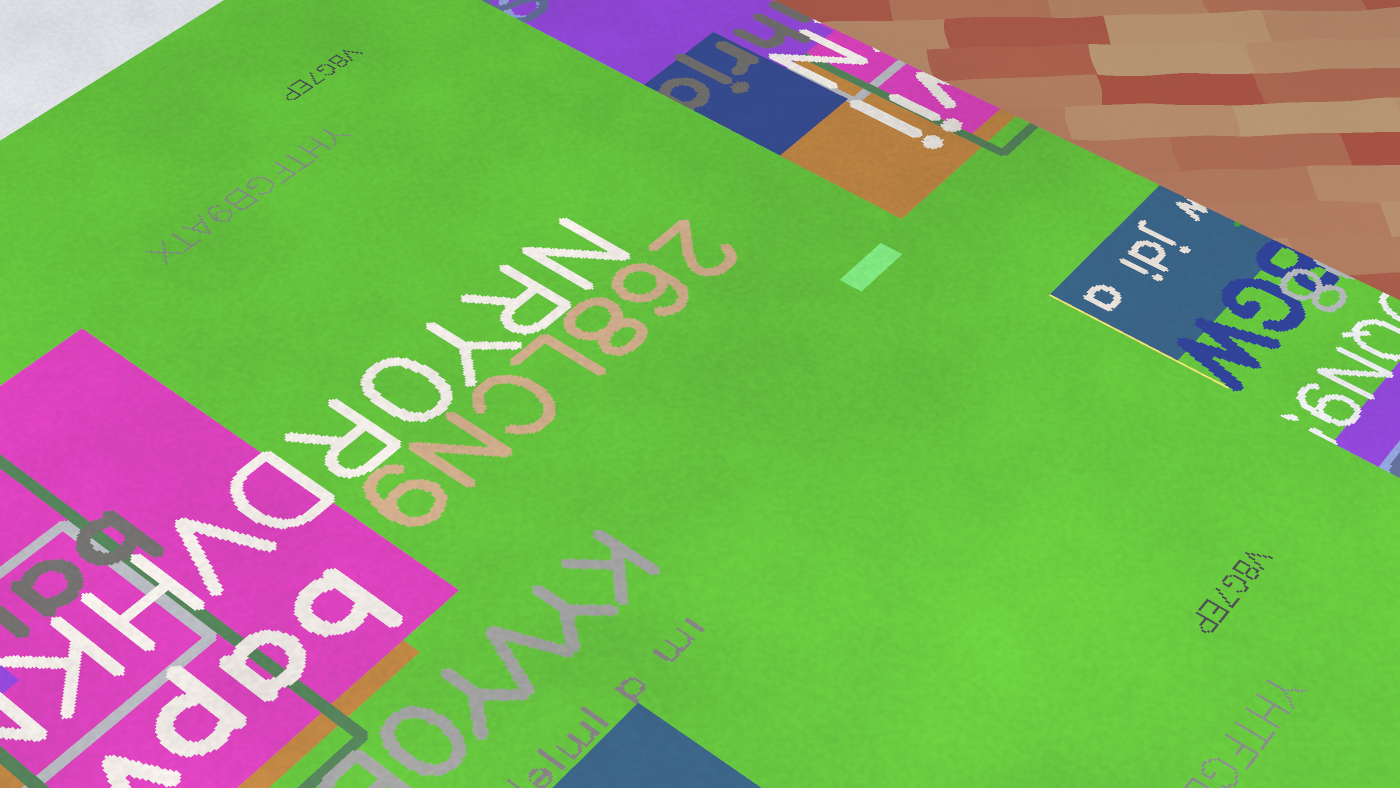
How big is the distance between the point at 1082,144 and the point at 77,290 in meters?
0.162

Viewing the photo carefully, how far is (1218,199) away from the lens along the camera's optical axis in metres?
0.338

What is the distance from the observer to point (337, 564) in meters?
0.254

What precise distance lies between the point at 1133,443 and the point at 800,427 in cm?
4.2

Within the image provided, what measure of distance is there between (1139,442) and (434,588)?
0.090m

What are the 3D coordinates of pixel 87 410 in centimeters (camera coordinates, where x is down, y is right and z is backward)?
(0.2, -7.9, -27.2)

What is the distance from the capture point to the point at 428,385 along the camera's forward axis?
27.4 cm

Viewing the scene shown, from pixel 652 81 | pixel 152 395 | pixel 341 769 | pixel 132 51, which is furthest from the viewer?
pixel 132 51

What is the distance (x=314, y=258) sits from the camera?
0.953ft

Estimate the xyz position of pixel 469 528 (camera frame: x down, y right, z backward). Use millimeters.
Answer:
(16, -28, -258)

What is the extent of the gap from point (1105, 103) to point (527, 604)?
0.156 metres

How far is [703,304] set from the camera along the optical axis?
0.284m

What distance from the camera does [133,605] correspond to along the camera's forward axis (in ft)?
0.821

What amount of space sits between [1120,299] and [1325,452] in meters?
0.035

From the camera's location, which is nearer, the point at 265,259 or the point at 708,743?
the point at 708,743

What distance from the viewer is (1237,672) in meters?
0.242

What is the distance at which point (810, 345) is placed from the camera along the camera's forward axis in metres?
0.278

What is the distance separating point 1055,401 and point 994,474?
0.60 inches

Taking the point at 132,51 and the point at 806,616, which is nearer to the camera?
the point at 806,616

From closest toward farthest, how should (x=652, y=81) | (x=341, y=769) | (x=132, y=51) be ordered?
(x=341, y=769)
(x=652, y=81)
(x=132, y=51)

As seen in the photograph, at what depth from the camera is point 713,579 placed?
25.2cm

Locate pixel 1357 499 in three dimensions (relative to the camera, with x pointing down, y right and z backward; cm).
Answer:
(1.3, 8.1, -25.9)
